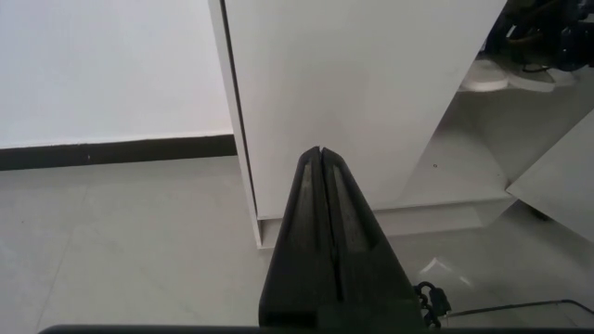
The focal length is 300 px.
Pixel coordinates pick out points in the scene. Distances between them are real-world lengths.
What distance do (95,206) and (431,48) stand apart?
63.1 cm

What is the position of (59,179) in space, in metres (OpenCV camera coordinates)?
(-0.484, 0.020, 0.616)

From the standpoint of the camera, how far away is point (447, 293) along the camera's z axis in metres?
0.53

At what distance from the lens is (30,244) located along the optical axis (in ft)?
1.79

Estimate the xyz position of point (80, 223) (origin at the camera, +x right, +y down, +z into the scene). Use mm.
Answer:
(-408, 101, 570)

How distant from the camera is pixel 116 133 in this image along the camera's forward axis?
58.3 centimetres

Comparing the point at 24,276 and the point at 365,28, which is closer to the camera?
the point at 365,28

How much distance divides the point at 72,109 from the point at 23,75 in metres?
0.08

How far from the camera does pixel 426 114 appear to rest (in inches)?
12.45

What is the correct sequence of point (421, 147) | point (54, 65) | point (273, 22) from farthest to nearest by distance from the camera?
point (54, 65), point (421, 147), point (273, 22)

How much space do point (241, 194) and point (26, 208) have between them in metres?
0.41

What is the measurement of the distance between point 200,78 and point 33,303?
46.3cm

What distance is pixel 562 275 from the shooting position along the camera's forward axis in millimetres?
556

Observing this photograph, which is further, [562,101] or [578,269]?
[578,269]

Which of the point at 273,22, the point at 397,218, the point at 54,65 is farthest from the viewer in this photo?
the point at 397,218

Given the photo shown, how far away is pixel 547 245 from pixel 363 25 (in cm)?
62.0

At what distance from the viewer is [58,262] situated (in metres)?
0.53

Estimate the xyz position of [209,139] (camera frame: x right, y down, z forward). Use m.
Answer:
(-0.175, -0.061, 0.614)

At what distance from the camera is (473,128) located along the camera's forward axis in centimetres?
55.8

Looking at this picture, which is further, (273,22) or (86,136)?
(86,136)

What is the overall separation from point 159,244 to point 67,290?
0.16m

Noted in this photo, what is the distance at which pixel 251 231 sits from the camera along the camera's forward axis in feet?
1.89

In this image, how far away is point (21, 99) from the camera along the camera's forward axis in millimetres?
513
